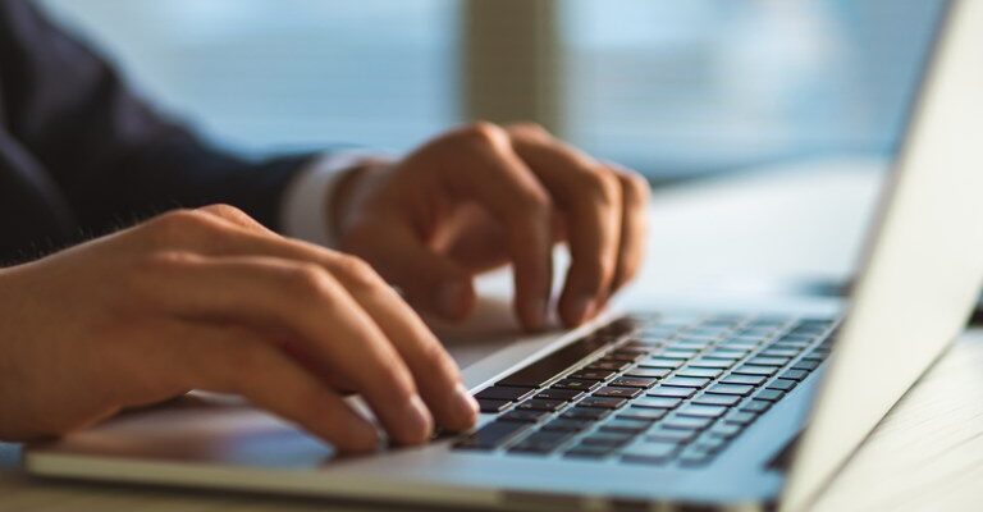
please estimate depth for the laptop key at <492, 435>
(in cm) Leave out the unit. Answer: 76.0
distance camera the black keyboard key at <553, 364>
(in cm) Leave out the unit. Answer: 90.7
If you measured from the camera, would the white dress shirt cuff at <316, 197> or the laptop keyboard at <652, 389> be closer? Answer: laptop keyboard
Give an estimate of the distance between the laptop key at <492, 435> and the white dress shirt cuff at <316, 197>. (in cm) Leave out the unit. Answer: 57.7
